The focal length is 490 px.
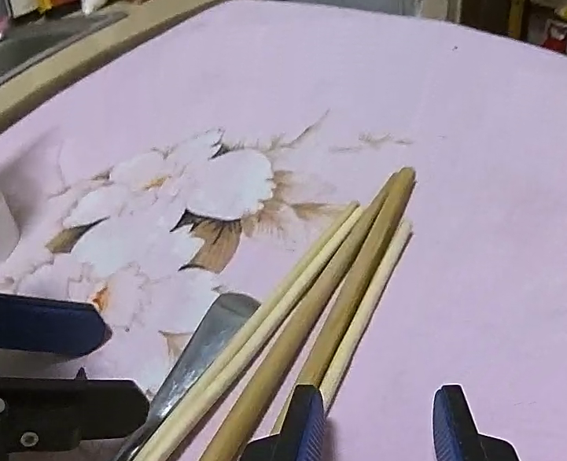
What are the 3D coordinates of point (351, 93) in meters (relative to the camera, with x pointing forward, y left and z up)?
(0.290, -0.040, 0.085)

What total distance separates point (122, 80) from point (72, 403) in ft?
1.029

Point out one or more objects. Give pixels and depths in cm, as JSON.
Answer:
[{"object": "metal spoon", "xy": [200, 360], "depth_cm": 15.9}]

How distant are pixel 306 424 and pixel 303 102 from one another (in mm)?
219

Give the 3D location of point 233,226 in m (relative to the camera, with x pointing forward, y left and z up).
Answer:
(0.208, 0.022, 0.002)

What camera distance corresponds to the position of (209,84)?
32.7 centimetres

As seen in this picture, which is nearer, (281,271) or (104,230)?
(281,271)

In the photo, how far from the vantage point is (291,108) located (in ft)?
0.927

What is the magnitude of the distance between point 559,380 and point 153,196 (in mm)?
190

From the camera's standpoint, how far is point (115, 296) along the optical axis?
0.181 metres

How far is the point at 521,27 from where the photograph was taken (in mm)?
1421

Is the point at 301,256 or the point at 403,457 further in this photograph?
the point at 301,256

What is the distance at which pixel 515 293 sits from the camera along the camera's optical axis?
15.8 centimetres

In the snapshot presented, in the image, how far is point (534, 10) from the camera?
146.6 cm

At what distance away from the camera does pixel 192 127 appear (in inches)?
11.05

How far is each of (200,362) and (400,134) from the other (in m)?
0.160

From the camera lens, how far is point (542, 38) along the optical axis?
139.3cm

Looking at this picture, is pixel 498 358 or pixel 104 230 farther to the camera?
pixel 104 230
